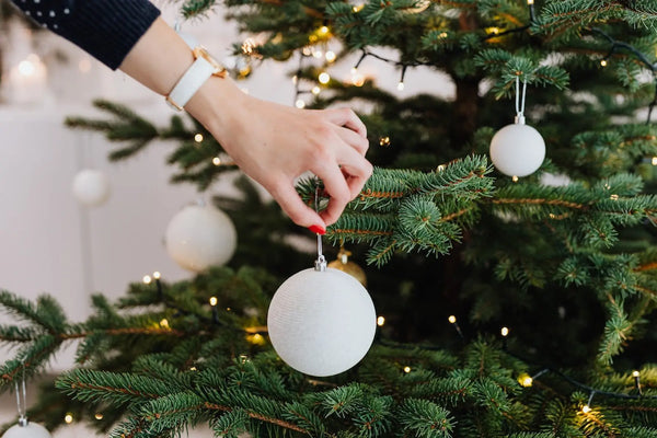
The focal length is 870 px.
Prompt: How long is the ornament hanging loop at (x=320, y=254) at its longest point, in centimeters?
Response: My estimate is 7.0 cm.

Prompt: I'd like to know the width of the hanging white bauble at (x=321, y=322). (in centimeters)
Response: Approximately 7.6 cm.

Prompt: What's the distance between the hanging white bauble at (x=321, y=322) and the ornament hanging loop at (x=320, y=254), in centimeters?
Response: That's roughly 5.2 cm.

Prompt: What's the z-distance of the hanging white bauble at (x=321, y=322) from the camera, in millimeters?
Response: The hanging white bauble at (x=321, y=322) sits about 614 mm away.

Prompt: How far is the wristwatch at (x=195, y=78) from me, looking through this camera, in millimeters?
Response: That's 575 mm.

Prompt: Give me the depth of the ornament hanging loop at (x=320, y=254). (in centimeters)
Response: It's 63.7 cm away.

